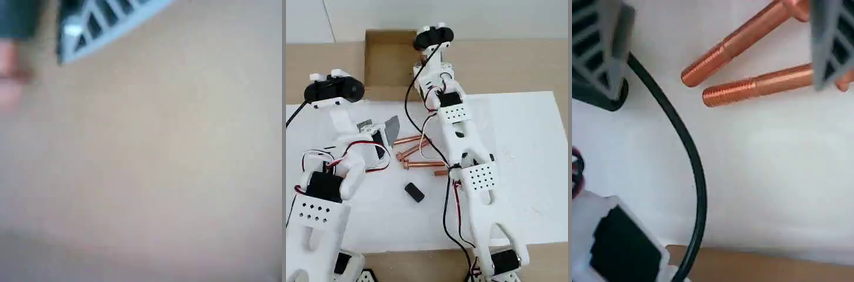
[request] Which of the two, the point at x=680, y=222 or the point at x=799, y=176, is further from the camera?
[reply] The point at x=799, y=176
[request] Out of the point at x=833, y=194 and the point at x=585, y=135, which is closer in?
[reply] The point at x=585, y=135
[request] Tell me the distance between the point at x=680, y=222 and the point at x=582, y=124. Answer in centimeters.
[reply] ~11.3 cm
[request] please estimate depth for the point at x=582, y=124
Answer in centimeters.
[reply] ~21.8 cm
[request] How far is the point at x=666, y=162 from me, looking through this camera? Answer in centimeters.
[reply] ~23.2 cm
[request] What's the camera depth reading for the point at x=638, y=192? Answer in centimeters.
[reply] ~22.2 cm
